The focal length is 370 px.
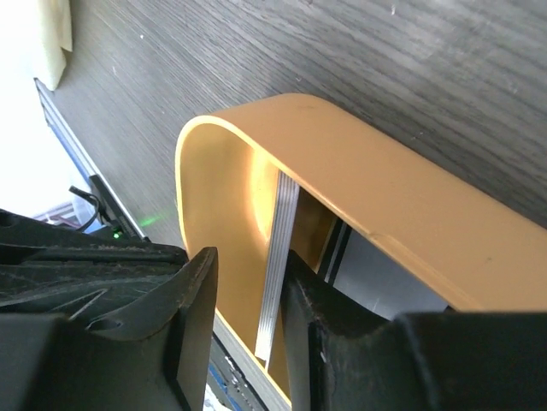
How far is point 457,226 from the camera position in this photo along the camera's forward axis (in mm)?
81

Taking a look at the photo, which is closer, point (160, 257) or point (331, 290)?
point (331, 290)

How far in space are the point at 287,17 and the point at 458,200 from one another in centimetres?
8.4

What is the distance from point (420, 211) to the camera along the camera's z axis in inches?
3.28

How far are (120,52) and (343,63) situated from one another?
0.194 metres

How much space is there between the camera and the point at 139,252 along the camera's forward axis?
163 millimetres

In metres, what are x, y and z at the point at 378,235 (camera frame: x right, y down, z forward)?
(0.021, 0.006, 0.076)

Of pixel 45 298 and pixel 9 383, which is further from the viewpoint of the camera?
pixel 45 298

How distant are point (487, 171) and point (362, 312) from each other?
50 millimetres

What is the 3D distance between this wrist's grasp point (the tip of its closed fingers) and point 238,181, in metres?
0.035

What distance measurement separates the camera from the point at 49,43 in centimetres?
30.1

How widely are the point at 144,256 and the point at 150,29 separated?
0.426 feet

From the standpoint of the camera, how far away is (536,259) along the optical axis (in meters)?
0.077

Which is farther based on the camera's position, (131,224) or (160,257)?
(131,224)

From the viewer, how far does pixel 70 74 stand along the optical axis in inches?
14.75

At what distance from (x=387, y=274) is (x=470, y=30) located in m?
0.075

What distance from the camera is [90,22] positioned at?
273 mm

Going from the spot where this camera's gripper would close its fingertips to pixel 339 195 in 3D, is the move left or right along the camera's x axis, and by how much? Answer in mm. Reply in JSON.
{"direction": "right", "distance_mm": 26}

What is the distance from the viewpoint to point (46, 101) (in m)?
0.537

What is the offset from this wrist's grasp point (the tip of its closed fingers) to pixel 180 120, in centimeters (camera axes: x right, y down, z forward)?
(-4.5, -7.1, 7.2)

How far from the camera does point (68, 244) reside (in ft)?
0.514

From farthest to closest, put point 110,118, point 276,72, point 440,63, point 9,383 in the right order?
point 110,118 → point 276,72 → point 440,63 → point 9,383

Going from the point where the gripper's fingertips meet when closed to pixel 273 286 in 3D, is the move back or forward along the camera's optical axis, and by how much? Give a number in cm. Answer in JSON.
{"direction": "back", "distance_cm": 2.7}

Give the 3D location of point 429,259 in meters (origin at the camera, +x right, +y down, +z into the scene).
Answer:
(0.030, 0.010, 0.073)

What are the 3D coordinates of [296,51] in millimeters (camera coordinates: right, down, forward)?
(8, -54, 131)

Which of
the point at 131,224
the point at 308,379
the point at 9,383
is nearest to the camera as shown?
the point at 9,383

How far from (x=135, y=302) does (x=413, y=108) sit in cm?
9.1
